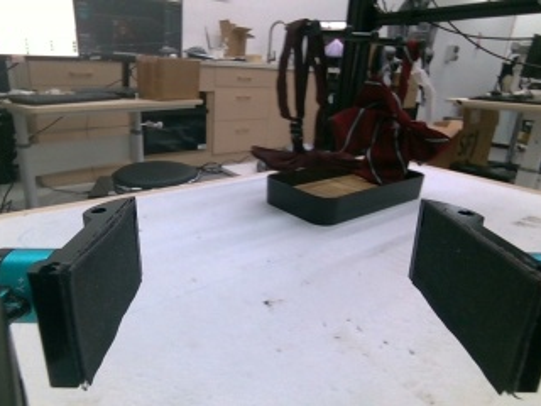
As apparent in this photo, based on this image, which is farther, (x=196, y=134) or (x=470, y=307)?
(x=196, y=134)

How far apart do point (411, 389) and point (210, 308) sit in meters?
0.120

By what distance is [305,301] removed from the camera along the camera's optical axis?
0.250 metres

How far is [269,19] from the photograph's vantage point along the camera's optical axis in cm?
324.6

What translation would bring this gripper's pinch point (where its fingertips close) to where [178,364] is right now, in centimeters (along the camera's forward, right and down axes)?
(7.3, -4.8, 7.7)

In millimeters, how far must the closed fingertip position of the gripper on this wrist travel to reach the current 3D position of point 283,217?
275

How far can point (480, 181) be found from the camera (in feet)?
1.918

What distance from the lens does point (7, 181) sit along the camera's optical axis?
2104 millimetres

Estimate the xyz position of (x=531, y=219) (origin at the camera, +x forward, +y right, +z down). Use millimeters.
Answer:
(441, 296, 18)

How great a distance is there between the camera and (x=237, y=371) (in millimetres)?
186

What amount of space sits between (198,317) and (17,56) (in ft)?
5.308

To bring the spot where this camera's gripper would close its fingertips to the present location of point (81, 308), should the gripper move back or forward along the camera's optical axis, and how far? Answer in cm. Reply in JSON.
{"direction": "back", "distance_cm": 4.7}

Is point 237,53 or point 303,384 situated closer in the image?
point 303,384

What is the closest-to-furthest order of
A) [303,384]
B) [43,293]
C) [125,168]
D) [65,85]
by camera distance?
[43,293]
[303,384]
[125,168]
[65,85]

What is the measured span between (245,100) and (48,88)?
4.882 feet

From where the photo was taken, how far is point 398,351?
0.213 metres

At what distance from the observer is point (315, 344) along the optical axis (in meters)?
0.212

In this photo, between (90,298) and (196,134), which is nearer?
(90,298)

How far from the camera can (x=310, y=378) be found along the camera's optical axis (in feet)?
0.616

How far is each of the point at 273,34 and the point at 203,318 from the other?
3464mm

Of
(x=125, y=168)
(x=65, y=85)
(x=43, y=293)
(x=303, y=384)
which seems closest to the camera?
(x=43, y=293)

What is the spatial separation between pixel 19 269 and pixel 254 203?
354mm

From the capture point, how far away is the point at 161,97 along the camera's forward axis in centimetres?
155.7

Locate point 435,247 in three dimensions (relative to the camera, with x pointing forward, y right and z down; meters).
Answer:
(0.098, 0.042, 0.012)

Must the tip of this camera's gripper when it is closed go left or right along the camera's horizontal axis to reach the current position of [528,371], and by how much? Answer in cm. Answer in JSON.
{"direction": "right", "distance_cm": 4.8}

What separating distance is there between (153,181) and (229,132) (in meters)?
1.916

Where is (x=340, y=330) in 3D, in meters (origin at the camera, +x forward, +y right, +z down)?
(0.225, 0.042, 0.077)
